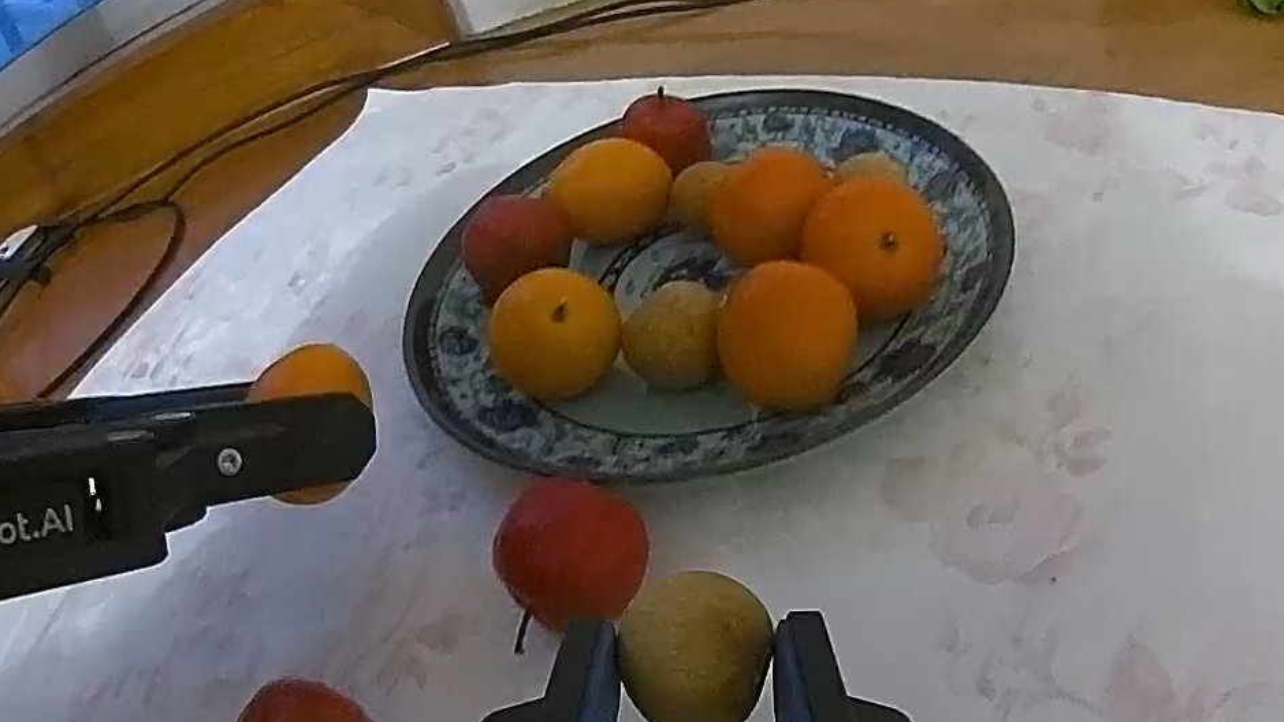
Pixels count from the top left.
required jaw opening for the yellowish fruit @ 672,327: 23 mm.
